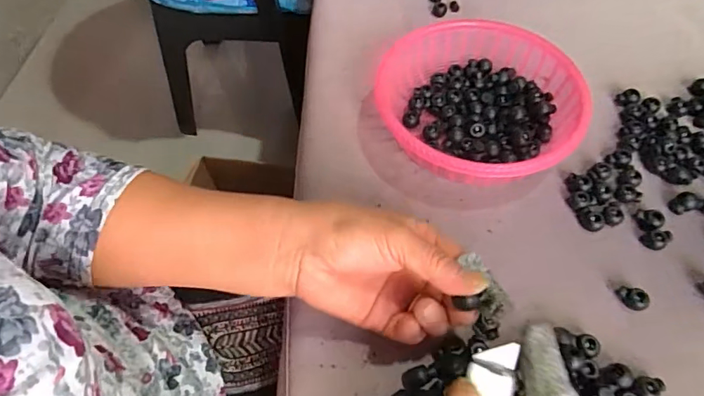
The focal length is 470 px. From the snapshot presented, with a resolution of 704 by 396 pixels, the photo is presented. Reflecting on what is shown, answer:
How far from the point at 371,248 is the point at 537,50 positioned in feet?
0.906

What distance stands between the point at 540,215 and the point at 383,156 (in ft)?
0.455

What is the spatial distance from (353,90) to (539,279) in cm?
23.6

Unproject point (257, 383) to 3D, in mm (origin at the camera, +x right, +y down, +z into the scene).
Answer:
(-85, 167, 420)

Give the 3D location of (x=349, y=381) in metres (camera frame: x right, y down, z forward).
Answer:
(-0.002, 0.122, 0.309)

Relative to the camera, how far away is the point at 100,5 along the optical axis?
1413 millimetres

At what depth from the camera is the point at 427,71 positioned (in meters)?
0.446

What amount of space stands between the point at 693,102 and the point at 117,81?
4.459 feet

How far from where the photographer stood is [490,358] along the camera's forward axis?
8.90 inches

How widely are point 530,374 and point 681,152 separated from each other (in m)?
0.295

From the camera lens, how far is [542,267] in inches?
14.03

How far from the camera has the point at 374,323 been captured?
299mm

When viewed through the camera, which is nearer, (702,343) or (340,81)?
(702,343)

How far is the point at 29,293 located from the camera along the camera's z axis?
22.3 centimetres

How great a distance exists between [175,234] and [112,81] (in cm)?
124.2

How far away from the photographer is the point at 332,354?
12.53 inches

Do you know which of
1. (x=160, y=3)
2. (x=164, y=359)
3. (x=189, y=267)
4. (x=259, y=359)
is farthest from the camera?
(x=160, y=3)

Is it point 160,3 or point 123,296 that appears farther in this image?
point 160,3

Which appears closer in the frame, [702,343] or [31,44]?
[702,343]

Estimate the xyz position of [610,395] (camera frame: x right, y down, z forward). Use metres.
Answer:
(0.162, 0.123, 0.293)

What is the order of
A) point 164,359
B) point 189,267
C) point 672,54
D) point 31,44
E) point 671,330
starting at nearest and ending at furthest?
point 189,267
point 671,330
point 164,359
point 672,54
point 31,44

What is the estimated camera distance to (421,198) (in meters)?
0.390

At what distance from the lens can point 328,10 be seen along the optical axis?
53.8cm
